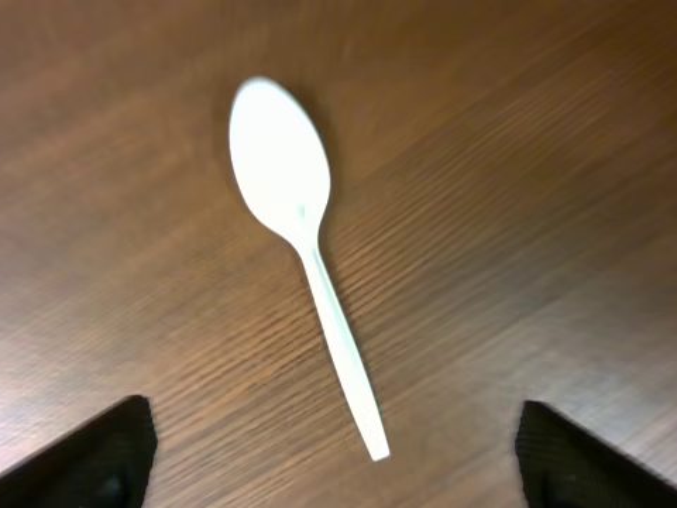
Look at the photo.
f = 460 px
**Approach-axis distance from fingertips to the white spoon at (x=279, y=164), please. Round it. Say it as you would aloud.**
Four inches

**wrist camera vertical offset from the gripper axis to the white spoon at (x=279, y=164)
Round it. Say it as you would aloud.**
Up one inch

**In the left-right direction, how far is the white spoon at (x=279, y=164) from the fingers? Round it. Say it as you would aloud.**
Left one inch

